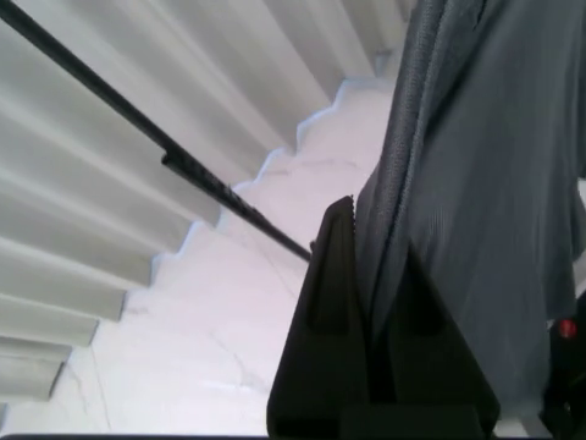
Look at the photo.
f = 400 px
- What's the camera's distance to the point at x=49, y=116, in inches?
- 43.8 inches
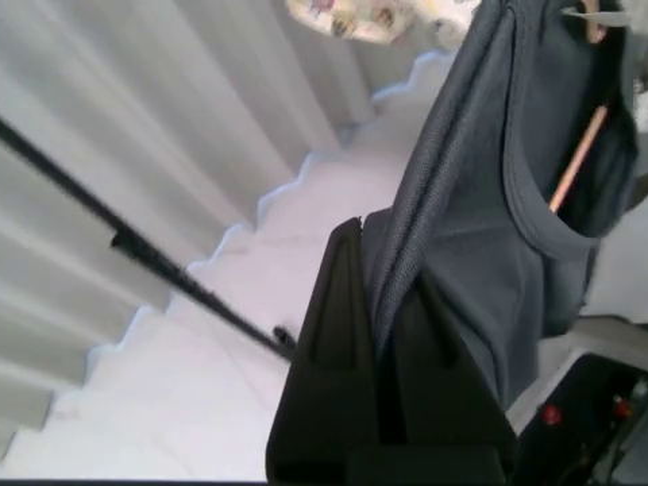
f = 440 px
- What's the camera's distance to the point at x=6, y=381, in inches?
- 52.8 inches
